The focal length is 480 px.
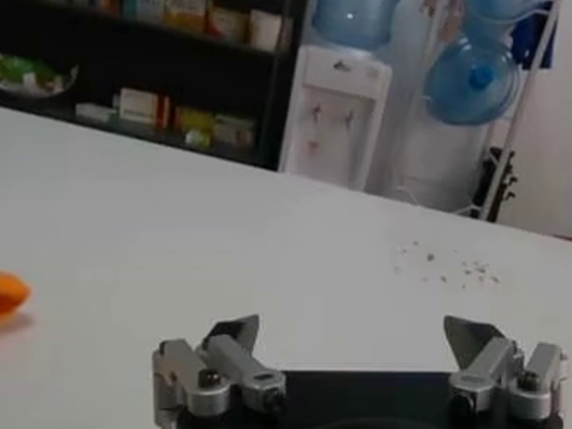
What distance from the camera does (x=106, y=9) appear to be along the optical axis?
1792 mm

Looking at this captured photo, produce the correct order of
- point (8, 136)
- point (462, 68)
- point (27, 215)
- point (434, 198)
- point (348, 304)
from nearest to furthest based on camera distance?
point (348, 304) < point (27, 215) < point (8, 136) < point (462, 68) < point (434, 198)

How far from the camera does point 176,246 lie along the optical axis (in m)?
0.445

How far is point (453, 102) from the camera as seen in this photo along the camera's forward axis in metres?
1.439

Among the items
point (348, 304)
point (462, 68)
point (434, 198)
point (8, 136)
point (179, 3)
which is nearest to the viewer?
point (348, 304)

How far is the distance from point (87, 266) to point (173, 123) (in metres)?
1.637

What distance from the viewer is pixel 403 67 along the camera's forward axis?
1809mm

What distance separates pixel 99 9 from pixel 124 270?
1.629 meters

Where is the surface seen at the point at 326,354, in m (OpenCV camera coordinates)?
(0.029, 0.099, 0.343)

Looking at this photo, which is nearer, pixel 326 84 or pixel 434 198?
pixel 326 84

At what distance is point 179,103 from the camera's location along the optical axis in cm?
196.6

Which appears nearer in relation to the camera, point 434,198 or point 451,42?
point 451,42

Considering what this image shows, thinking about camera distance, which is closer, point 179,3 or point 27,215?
point 27,215

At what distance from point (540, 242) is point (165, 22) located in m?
1.591

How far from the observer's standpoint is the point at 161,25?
5.476 ft

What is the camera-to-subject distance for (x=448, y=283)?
18.26 inches

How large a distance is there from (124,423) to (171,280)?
5.55 inches

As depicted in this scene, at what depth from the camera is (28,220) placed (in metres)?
0.443

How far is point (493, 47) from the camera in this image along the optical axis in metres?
1.469

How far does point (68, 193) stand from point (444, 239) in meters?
0.412

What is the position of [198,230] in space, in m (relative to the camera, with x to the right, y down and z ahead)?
(-0.084, 0.016, 0.478)

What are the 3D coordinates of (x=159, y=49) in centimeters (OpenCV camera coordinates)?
(-48.1, -63.7, 190.5)

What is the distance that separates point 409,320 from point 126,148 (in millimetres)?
434
